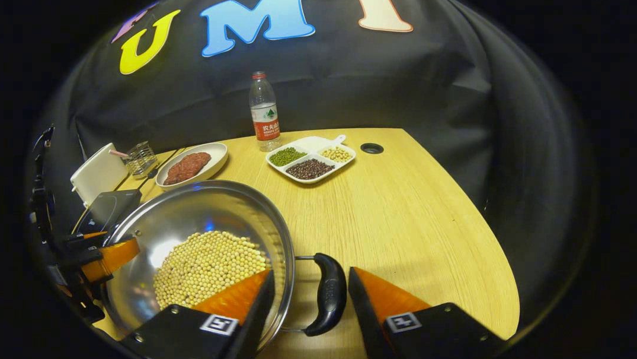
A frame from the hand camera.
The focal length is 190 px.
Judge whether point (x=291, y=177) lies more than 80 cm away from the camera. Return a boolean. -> False
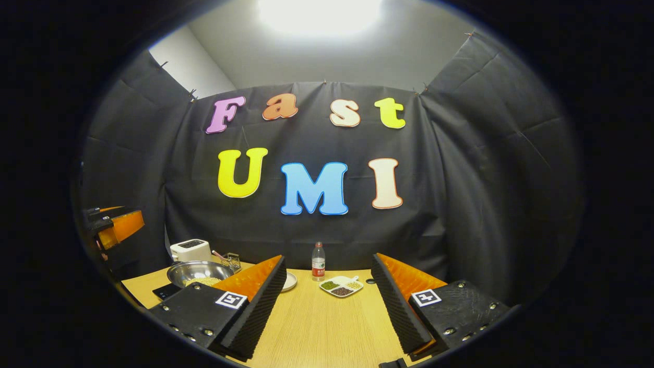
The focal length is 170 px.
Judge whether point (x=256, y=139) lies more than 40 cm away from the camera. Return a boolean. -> True
